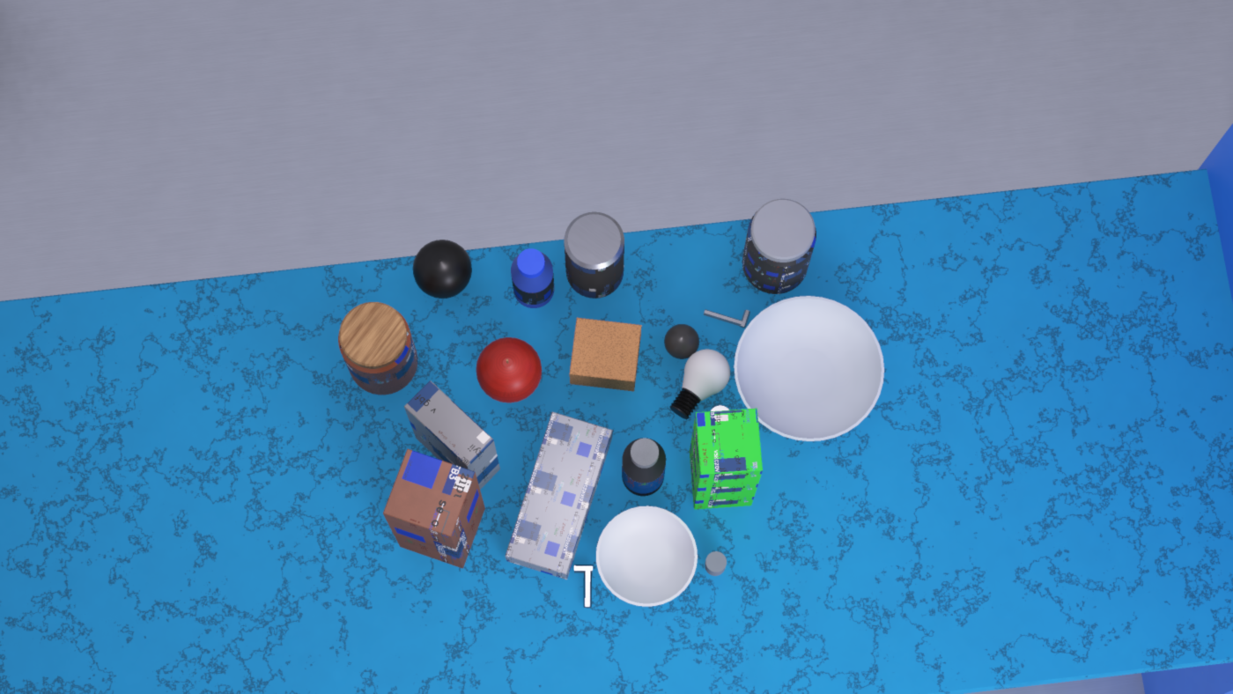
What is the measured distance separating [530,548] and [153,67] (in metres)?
1.298

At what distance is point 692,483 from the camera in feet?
8.252

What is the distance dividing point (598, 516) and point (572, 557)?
69mm

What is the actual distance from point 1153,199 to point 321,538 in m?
1.026

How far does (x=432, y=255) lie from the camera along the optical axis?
8.314ft

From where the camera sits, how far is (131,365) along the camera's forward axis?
256.8 cm

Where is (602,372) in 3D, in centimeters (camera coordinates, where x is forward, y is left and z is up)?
(251.9, 1.5, -2.8)

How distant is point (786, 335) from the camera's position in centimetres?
257.0

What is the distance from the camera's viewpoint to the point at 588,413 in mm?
2555

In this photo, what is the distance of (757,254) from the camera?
2485 mm

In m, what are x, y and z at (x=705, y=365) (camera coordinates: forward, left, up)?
(2.517, -0.098, -0.021)

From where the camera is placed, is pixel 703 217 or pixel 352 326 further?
pixel 703 217

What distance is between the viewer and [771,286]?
8.395 ft

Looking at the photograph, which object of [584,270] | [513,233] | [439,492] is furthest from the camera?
[513,233]

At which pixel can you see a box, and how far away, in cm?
(725, 458), 234.5 cm

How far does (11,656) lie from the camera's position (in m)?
2.483

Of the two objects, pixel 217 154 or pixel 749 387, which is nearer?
pixel 749 387

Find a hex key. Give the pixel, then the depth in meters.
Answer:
(729, 319), 2.578 meters

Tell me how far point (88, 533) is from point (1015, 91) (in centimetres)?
160.7
